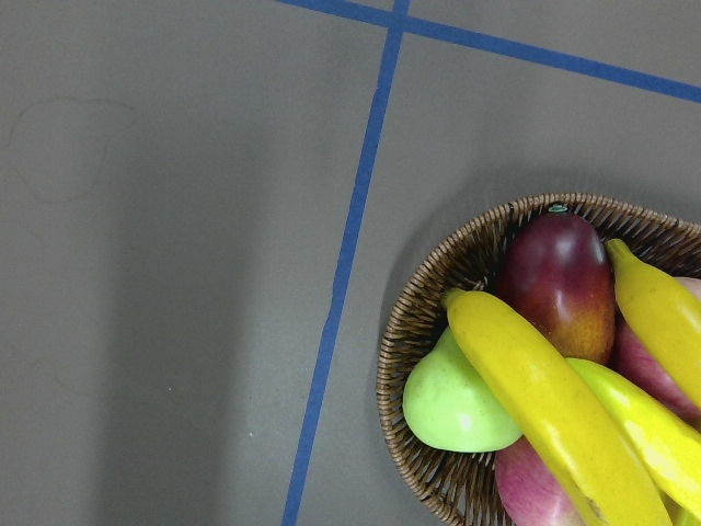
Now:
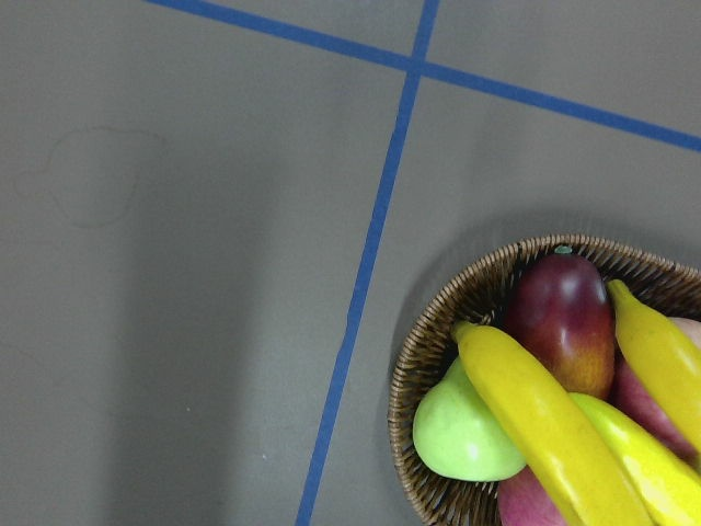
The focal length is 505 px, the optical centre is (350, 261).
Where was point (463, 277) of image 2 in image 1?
[452, 242]
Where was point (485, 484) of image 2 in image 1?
[482, 456]
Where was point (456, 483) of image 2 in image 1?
[451, 455]
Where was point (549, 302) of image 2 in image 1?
[543, 265]
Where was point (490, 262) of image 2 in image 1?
[480, 224]
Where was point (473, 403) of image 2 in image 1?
[465, 372]
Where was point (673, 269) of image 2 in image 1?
[676, 225]
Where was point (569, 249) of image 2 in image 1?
[564, 208]
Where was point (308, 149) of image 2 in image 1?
[286, 112]
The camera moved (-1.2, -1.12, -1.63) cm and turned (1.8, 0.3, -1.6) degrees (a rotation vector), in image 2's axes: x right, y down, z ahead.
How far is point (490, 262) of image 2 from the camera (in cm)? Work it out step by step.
Match in image 1: (480, 224)
Lens distortion: small
With the camera's turn undone = (480, 224) rotated by (-1.8, -0.3, 1.6) degrees = (478, 244)
Parallax in y = 244 − 262 = -18 px
Pixels from centre = 244 − 261 = -17 px
Depth = (focal length × move down − pixels from centre × move ahead) ÷ parallax = (505 × (-1.12) − (-17) × (-1.63)) ÷ (-18) = (-565.6 − 27.71) ÷ (-18) = -593.31 ÷ (-18) = 33.0 cm
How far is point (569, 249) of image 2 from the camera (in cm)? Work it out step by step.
Match in image 1: (564, 208)
Lens distortion: small
With the camera's turn undone = (564, 208) rotated by (-1.8, -0.3, 1.6) degrees = (562, 230)
Parallax in y = 230 − 249 = -19 px
Pixels from centre = 230 − 261 = -31 px
Depth = (focal length × move down − pixels from centre × move ahead) ÷ parallax = (505 × (-1.12) − (-31) × (-1.63)) ÷ (-19) = (-565.6 − 50.53) ÷ (-19) = -616.13 ÷ (-19) = 32.4 cm
